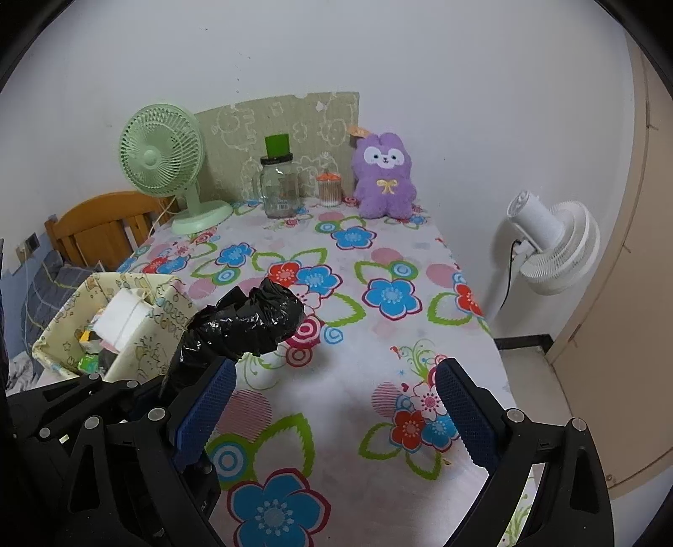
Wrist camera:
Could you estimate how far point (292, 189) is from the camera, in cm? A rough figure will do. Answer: 54
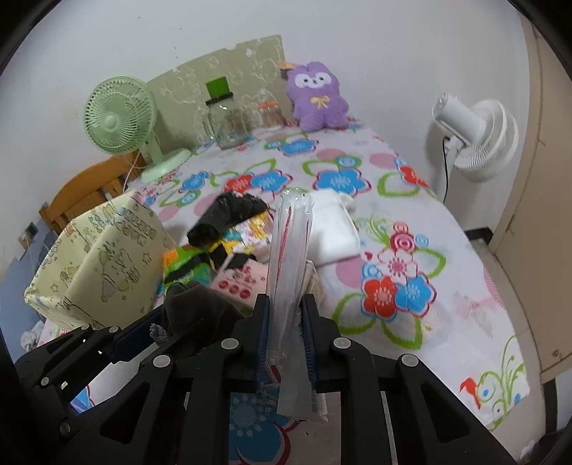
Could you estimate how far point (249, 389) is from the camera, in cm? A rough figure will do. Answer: 6
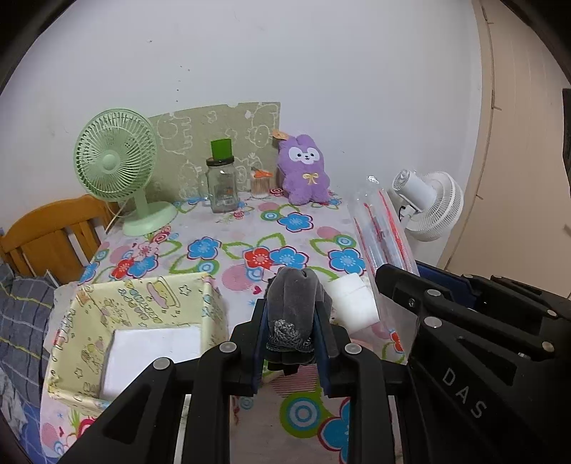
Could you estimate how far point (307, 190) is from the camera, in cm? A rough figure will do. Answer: 58
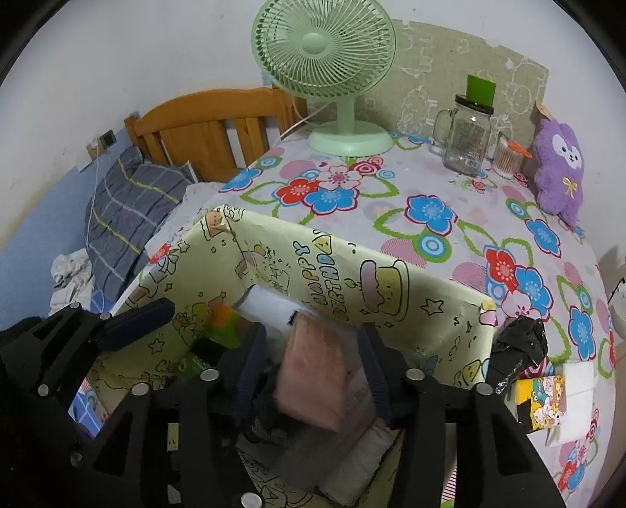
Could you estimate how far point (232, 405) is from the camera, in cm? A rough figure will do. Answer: 7
